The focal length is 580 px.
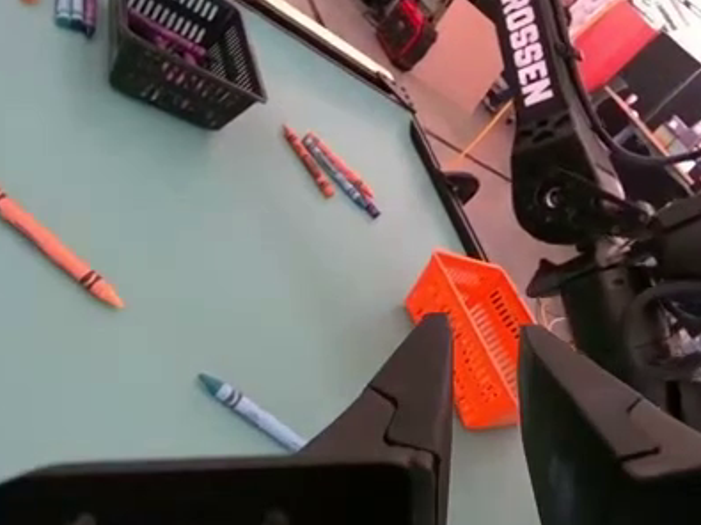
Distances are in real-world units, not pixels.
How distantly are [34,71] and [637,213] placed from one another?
39.0 centimetres

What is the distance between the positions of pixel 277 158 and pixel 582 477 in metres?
0.491

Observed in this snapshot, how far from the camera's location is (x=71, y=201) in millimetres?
350

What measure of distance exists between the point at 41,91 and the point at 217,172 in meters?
0.121

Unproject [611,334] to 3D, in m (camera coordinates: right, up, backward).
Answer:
(0.145, -0.040, -0.301)

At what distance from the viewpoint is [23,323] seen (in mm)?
282

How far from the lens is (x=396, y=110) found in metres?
0.835

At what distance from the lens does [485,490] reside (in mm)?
392

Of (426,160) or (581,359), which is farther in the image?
(426,160)

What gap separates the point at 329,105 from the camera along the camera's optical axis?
0.688 m

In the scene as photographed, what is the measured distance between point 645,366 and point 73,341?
0.935 feet

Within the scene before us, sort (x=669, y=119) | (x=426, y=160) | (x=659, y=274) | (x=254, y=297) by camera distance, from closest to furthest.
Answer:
(x=659, y=274) < (x=254, y=297) < (x=426, y=160) < (x=669, y=119)

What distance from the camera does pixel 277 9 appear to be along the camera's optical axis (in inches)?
29.09

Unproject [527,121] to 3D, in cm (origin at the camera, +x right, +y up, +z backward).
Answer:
(11.0, 8.7, -34.0)

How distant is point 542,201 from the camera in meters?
0.335

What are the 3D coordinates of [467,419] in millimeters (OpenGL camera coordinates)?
(91, -120, -432)

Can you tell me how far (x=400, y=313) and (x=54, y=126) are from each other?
279mm

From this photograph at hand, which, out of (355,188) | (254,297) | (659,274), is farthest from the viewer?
(355,188)

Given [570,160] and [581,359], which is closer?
[581,359]

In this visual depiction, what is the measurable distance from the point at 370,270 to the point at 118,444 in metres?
0.279

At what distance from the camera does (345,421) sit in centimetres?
6.9

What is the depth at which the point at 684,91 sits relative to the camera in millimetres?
4010

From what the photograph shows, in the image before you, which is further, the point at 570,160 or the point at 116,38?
the point at 116,38
